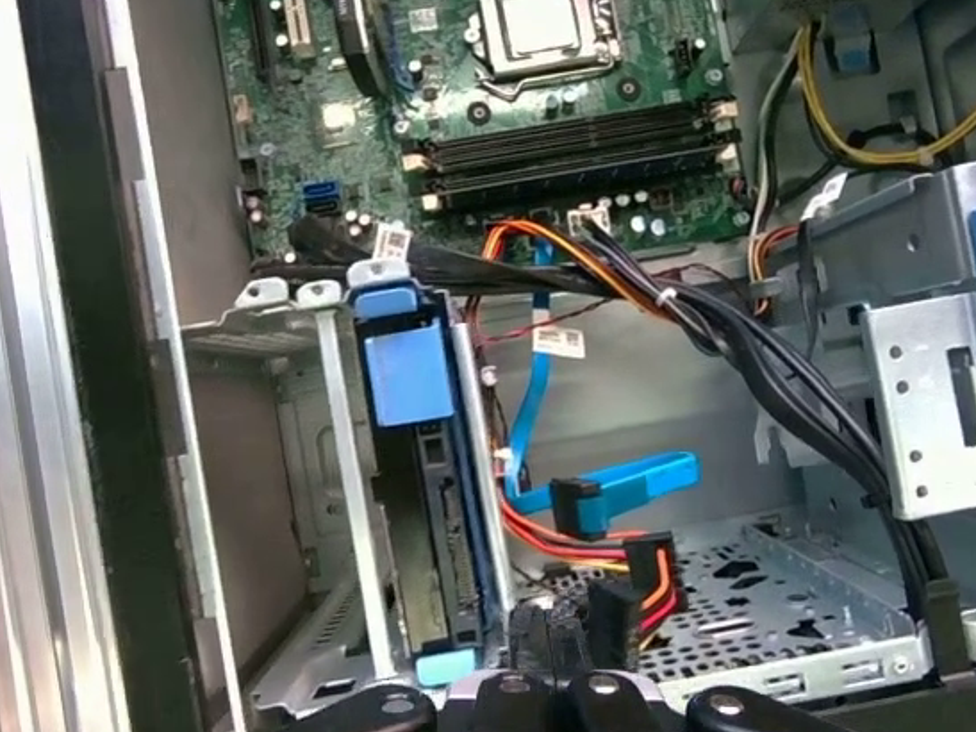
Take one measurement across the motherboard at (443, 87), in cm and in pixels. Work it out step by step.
True size: about 24.4 cm
Edges: (230, 90), (726, 85)
Apparent size = sqrt((726 - 230)^2 + (90 - 85)^2) = 496 px
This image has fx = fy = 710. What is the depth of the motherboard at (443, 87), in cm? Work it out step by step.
Distance = focal length * true size / apparent size = 710 * 24.4 / 496 = 34.9 cm
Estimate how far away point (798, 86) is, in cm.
35.0
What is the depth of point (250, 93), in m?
0.345
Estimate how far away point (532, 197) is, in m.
0.338
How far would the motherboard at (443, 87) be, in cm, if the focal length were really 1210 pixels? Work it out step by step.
Distance = focal length * true size / apparent size = 1210 * 24.4 / 496 = 59.5 cm
